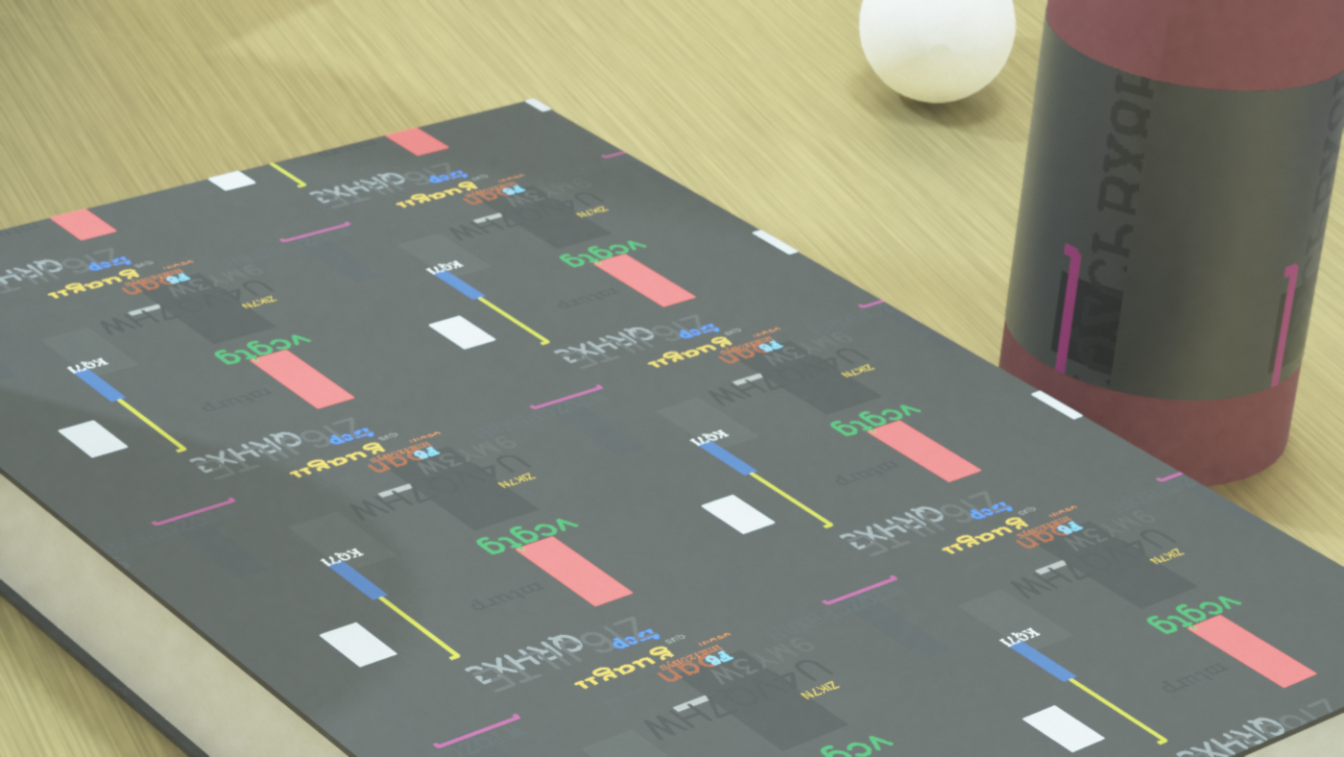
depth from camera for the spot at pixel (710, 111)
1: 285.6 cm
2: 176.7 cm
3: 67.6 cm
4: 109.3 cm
3
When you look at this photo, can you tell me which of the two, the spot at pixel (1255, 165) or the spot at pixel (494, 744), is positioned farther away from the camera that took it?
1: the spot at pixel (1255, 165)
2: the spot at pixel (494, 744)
1
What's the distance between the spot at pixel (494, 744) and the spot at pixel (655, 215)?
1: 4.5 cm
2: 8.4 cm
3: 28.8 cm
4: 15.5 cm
4
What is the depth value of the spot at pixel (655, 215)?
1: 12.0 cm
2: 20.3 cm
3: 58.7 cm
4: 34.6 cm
3
